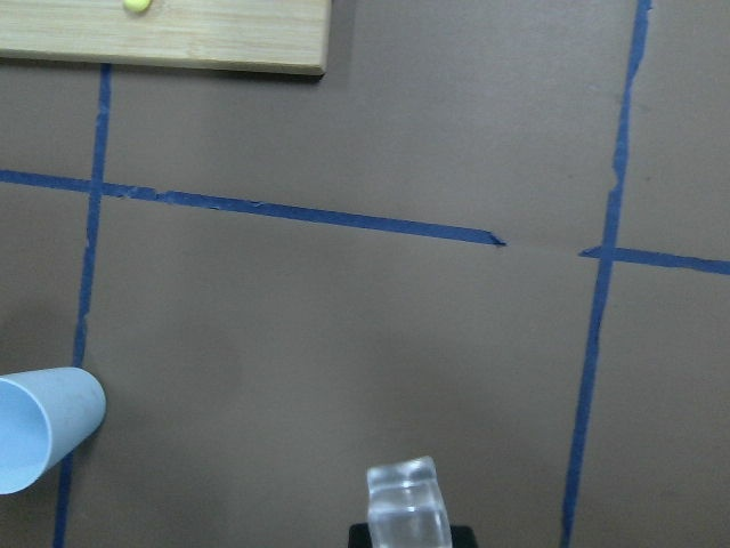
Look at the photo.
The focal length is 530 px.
Operator: How far away from the viewer does the surface at x=37, y=192 sit (millimetres)?
Robot: 422
Operator: Can you measure the surface at x=37, y=192 to the surface at x=575, y=273 (millimetres)?
Robot: 424
Operator: How much distance separates the camera from the surface at x=575, y=273 (millimetres)?
Robot: 388
Operator: need distance the surface at x=667, y=436 to the surface at x=272, y=376
(Unit: millimetres)
Robot: 298
Operator: What's the distance to the surface at x=468, y=371 from the camera position (millimetres)?
Robot: 397
Operator: What depth does the camera see the surface at x=667, y=436 at (millimetres)?
Robot: 386
